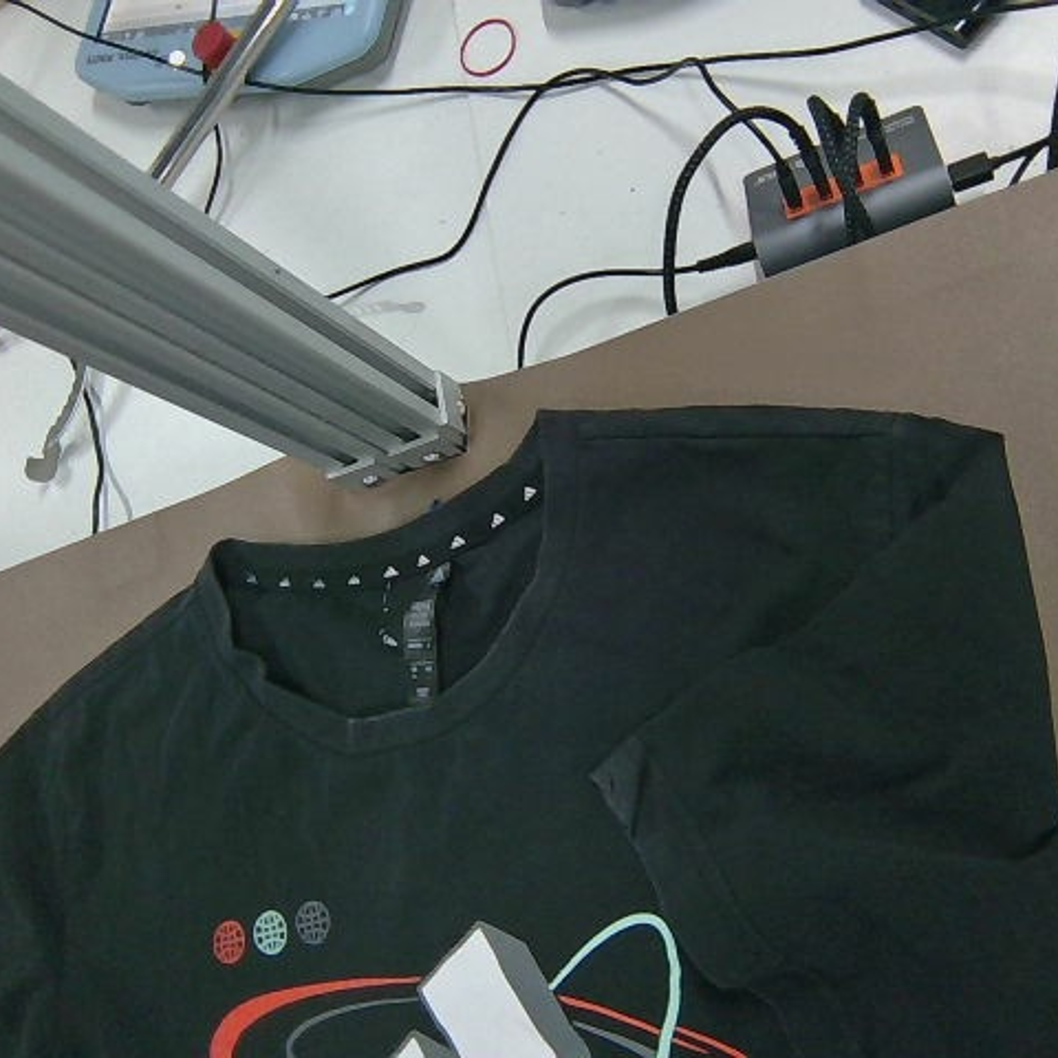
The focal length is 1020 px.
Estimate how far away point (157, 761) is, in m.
0.485
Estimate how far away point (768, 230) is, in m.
0.506
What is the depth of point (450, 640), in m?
0.433
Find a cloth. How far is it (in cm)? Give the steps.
Position in the image: (704, 671)
Edges: (538, 417), (538, 964)
Apparent size = 964 − 417 = 547 px
Actual size ≈ 21.7 cm
Distance = focal length × actual size ÷ apparent size = 1020 × 21.7 ÷ 547 = 40.5 cm
